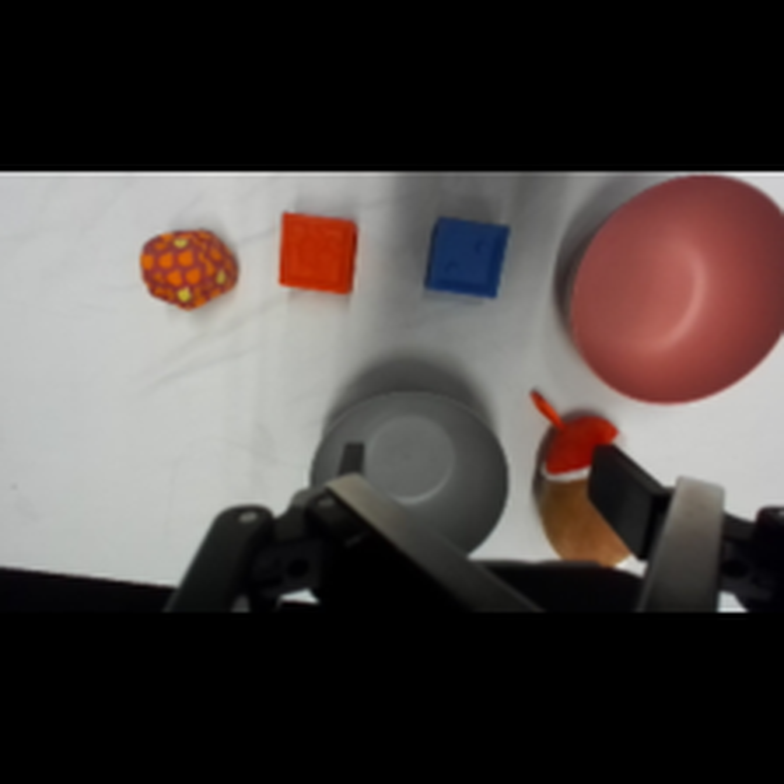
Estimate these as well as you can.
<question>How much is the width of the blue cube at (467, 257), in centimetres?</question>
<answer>5.9 cm</answer>
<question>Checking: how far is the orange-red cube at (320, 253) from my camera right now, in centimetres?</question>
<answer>33.5 cm</answer>
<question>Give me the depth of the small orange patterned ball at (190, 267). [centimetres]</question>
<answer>33.4 cm</answer>
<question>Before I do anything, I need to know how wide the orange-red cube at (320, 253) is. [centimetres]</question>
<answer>5.8 cm</answer>
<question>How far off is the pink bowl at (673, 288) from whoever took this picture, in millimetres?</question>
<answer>386 mm</answer>
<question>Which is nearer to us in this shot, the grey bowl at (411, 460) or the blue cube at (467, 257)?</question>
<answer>The blue cube</answer>
